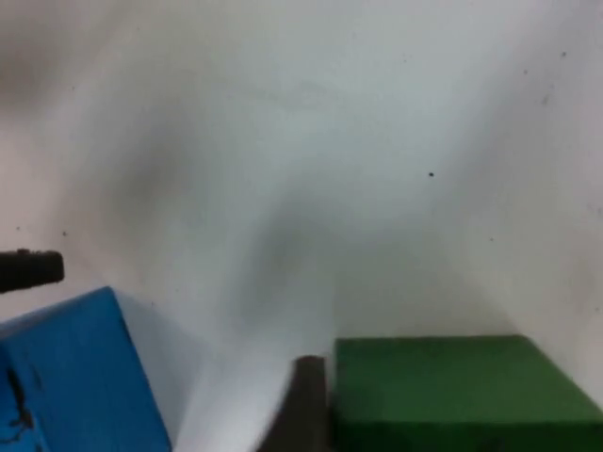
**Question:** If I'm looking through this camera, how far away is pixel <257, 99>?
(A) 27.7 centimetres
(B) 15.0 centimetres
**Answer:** (B)

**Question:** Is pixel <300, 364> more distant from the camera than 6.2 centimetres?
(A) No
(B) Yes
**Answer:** (B)

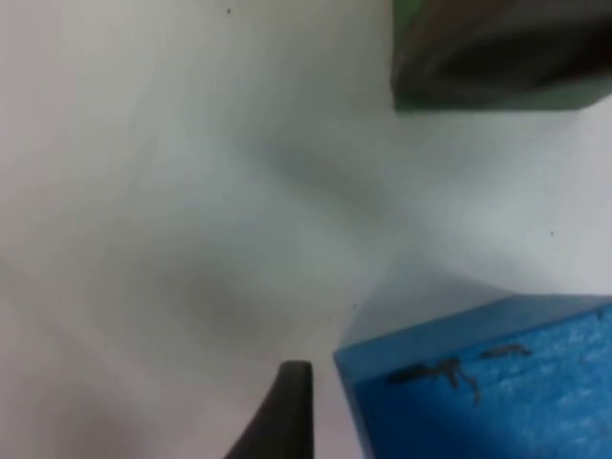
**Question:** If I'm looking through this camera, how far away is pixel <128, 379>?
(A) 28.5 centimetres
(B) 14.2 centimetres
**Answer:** (B)

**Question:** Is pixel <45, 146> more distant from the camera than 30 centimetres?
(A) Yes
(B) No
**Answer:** (B)

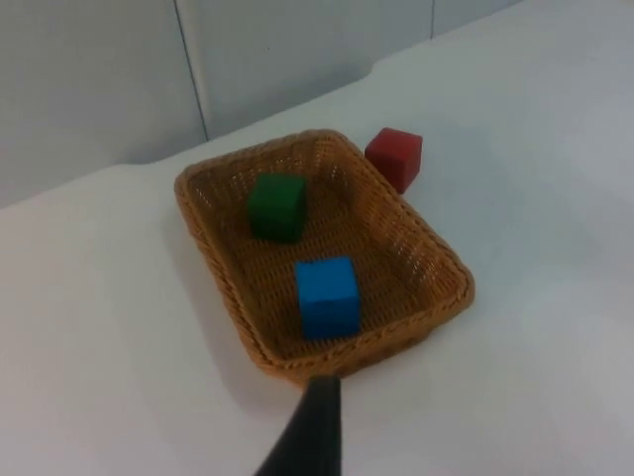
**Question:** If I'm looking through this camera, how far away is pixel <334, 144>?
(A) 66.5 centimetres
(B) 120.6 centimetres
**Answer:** (A)

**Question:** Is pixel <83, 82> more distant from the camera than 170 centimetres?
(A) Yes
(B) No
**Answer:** (B)

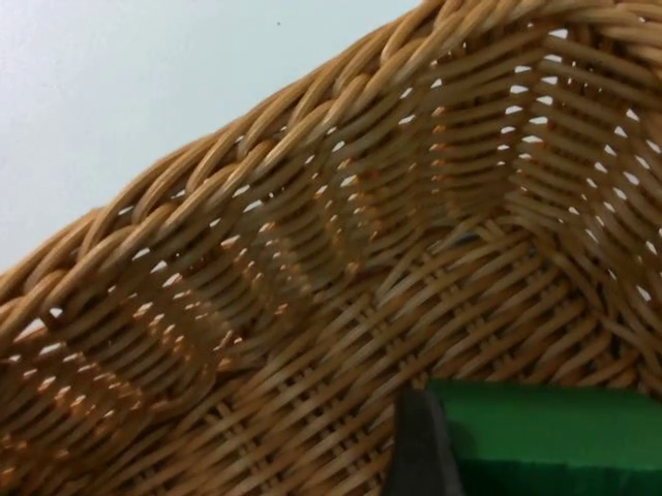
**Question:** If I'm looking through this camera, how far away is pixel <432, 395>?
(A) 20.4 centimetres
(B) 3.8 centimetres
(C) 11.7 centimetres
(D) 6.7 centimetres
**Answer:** (C)

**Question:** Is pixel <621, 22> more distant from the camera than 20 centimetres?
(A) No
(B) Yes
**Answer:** (A)

